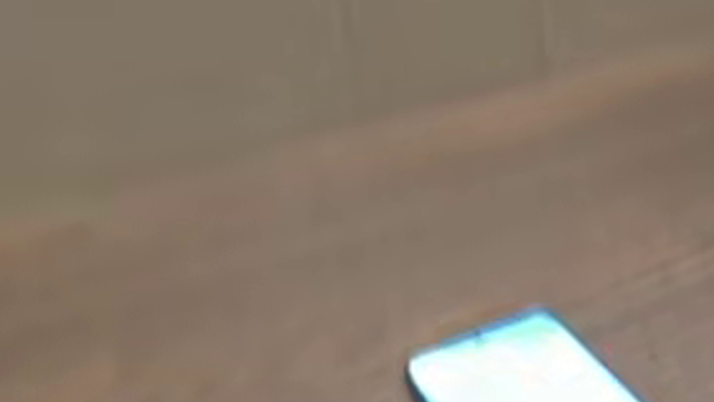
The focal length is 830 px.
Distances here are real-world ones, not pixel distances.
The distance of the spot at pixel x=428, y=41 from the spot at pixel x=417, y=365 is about 33 cm.
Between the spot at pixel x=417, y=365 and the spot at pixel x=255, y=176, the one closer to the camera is the spot at pixel x=417, y=365.
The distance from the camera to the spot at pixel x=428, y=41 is 63 cm.
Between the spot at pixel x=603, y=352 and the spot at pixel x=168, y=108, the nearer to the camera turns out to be the spot at pixel x=603, y=352.
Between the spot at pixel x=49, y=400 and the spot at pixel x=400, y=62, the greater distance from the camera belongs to the spot at pixel x=400, y=62.
